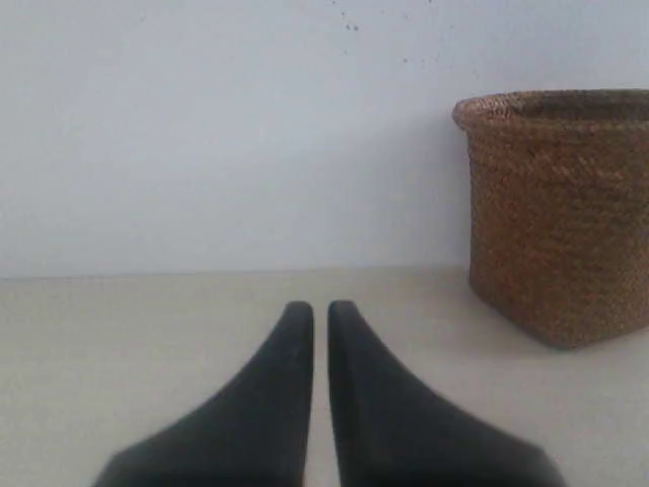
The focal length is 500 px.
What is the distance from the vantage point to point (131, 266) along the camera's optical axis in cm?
70.9

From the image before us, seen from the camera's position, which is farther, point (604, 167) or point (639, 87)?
point (639, 87)

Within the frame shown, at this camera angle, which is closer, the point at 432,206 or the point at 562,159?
the point at 562,159

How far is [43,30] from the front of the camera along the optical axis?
0.595 meters

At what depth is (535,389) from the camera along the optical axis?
0.462 m

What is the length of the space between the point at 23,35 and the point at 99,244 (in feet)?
0.898

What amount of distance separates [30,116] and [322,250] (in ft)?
1.348

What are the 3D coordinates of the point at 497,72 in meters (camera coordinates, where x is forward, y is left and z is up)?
(0.639, -0.223, 0.188)

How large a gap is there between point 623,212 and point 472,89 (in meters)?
0.260

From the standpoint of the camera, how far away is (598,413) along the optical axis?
0.431 metres

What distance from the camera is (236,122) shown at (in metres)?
0.645

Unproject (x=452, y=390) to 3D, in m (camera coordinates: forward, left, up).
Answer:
(0.462, -0.120, -0.156)

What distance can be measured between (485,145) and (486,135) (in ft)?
0.045

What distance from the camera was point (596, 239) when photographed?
0.473 meters

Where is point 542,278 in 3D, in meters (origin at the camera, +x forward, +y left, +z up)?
(0.513, -0.224, -0.059)

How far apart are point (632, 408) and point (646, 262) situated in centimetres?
14.2

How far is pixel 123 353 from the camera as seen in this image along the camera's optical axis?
0.523m

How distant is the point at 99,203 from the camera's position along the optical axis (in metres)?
0.672

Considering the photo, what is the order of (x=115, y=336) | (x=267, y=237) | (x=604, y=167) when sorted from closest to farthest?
(x=604, y=167) → (x=115, y=336) → (x=267, y=237)

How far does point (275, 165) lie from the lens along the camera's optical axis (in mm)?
665

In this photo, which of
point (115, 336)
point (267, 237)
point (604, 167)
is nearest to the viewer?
point (604, 167)

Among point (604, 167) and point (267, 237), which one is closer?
point (604, 167)

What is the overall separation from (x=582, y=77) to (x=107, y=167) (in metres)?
0.622
